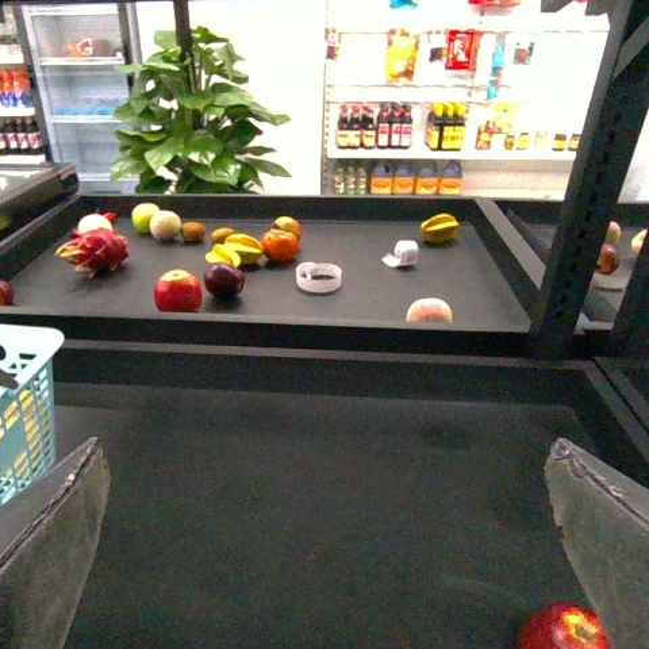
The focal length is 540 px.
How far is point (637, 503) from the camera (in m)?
0.078
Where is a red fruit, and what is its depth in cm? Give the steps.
Position in the image: (98, 250)
Edges: (69, 261), (126, 243)
Apparent size = √((126 - 69)² + (261 - 243)²) = 60 px
Physical size ≈ 13.1 cm
Distance from the camera = focal length · physical size / apparent size = 540 · 13.1 / 60 = 117.9 cm
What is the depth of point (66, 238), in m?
1.408
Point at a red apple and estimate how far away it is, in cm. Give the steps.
Position in the image: (176, 290)
Edges: (154, 290), (200, 290)
Apparent size = 200 - 154 = 46 px
Physical size ≈ 8.8 cm
Distance from the camera = focal length · physical size / apparent size = 540 · 8.8 / 46 = 103.3 cm
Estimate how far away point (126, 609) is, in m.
0.538
